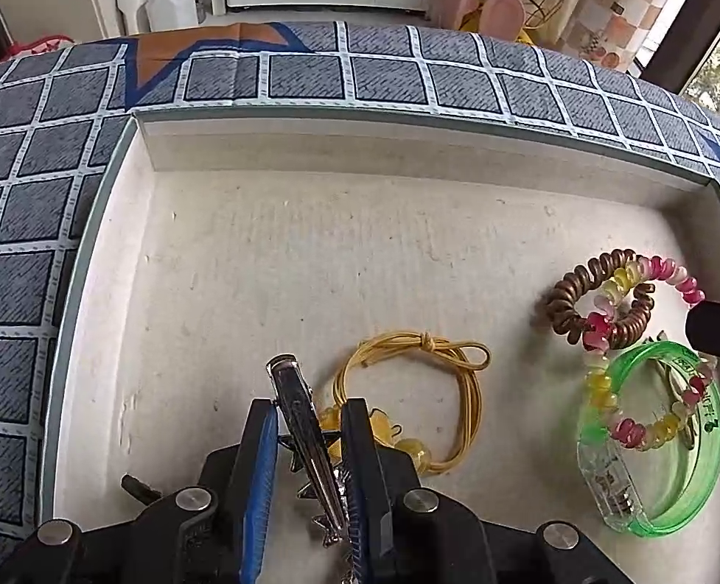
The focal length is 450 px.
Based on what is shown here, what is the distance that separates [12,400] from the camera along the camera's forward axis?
0.132 m

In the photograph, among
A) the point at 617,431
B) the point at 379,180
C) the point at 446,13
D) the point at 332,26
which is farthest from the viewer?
the point at 446,13

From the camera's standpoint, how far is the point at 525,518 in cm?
13.8

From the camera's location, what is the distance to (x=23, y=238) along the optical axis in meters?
0.159

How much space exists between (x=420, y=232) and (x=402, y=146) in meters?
0.036

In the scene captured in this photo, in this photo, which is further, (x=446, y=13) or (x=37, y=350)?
(x=446, y=13)

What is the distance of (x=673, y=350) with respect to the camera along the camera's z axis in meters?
0.148

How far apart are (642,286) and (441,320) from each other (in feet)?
0.311

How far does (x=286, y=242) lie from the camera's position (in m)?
0.172

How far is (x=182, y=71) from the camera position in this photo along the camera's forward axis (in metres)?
0.208

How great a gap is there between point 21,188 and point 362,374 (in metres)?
0.180

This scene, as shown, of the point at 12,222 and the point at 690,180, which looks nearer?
the point at 12,222

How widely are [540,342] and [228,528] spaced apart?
137 mm

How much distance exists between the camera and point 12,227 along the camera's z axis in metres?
0.161

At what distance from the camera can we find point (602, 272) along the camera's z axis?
0.548 ft

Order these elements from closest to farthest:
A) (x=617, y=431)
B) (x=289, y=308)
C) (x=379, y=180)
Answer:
(x=617, y=431)
(x=289, y=308)
(x=379, y=180)

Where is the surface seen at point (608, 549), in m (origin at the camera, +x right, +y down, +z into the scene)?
(0.098, 0.097, 0.135)

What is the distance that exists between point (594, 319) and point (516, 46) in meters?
0.195

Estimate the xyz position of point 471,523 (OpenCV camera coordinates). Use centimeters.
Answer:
(2.0, 4.0, 7.1)

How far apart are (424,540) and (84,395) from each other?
0.109 metres

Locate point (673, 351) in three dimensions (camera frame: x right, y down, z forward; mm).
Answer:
(125, 23, 148)

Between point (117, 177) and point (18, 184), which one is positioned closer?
point (117, 177)

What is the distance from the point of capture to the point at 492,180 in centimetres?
19.8
